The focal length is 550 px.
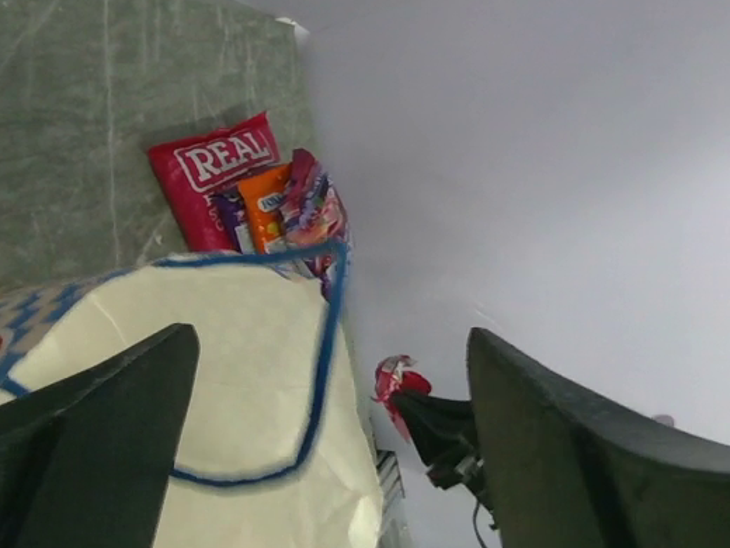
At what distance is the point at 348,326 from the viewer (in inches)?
35.68

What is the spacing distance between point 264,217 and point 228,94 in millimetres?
198

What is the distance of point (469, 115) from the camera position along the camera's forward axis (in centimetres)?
76.8

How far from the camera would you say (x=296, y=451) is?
13.60 inches

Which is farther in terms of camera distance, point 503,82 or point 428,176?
point 428,176

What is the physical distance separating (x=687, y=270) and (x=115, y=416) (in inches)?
30.03

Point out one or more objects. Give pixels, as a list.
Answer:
- cord handle [322,378]

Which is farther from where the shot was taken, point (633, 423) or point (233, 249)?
point (233, 249)

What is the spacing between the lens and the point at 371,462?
0.33m

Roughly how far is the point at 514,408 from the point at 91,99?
50.8 cm

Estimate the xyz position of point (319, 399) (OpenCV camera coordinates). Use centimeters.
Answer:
(-2.7, 7.3, 31.9)

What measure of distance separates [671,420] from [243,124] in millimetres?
695

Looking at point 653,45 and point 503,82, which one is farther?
point 503,82

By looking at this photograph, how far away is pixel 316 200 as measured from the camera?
22.30 inches

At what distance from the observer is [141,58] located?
54.1 centimetres

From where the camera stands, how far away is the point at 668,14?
0.65 metres

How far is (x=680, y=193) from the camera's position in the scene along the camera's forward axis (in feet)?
2.26

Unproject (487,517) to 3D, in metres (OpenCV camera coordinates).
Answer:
(0.209, 0.416, 0.943)
